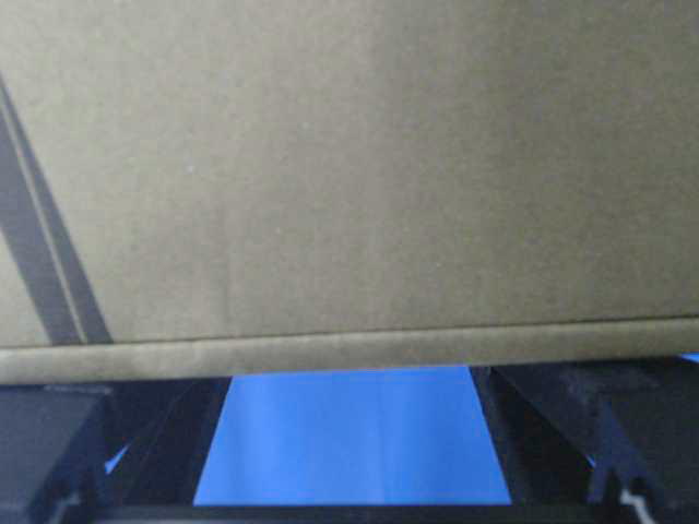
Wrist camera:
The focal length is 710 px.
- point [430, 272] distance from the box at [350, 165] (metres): 0.018
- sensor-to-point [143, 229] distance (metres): 0.090
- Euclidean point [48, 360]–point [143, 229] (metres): 0.023
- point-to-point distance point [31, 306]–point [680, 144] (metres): 0.085
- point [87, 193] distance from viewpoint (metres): 0.088
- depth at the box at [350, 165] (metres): 0.086
